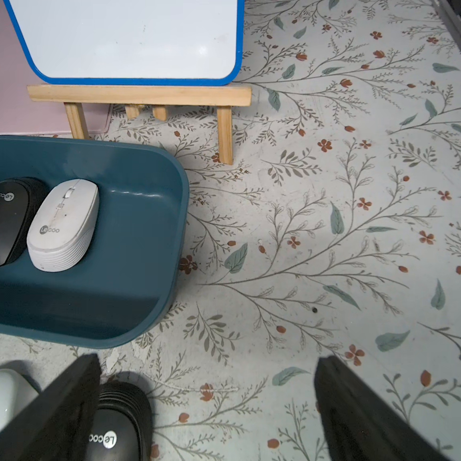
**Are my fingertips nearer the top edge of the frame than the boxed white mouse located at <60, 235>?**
no

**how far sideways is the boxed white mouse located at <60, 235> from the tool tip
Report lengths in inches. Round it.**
6 inches left

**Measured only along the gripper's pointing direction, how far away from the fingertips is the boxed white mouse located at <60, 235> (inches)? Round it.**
6 inches

